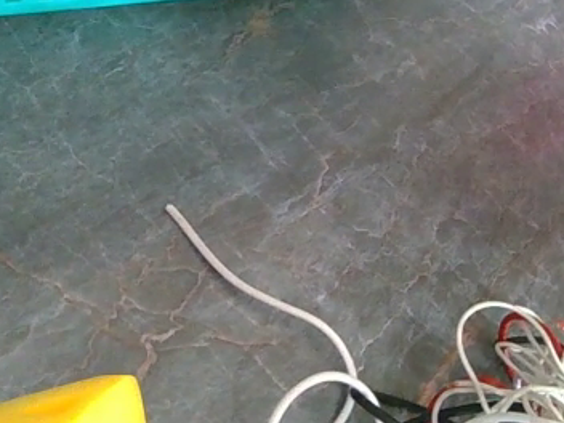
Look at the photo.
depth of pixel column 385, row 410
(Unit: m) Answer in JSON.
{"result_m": 0.227}
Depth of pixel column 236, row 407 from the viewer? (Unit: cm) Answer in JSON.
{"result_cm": 21.9}
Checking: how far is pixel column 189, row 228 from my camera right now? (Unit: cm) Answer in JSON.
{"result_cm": 23.5}
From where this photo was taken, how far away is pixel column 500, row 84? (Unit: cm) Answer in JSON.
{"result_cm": 34.0}
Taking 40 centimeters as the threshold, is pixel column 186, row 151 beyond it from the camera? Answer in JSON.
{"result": false}
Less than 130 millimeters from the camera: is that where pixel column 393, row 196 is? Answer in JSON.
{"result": false}
